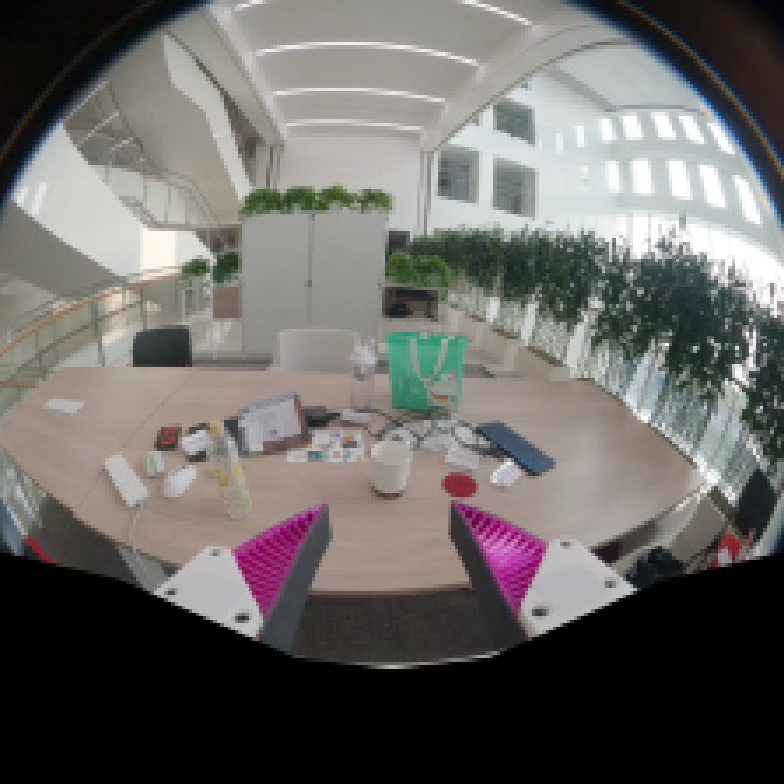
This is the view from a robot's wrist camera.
### If this shot were printed on clear film and looked at from the back, would the small white cup located at column 393, row 453 appear on the right or left of the bottle located at column 222, row 449?
left

### Tracing a straight line with your finger from the bottle located at column 222, row 449 toward the small white cup located at column 393, row 453, do you move right or left?
right

